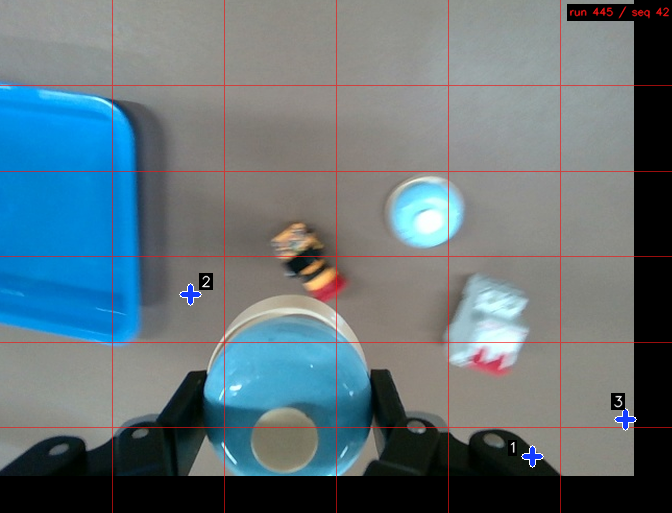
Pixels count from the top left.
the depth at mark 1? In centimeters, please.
9.8 centimeters
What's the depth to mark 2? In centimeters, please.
44.2 centimeters
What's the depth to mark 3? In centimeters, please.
41.0 centimeters
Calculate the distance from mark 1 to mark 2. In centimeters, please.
39.3 centimeters
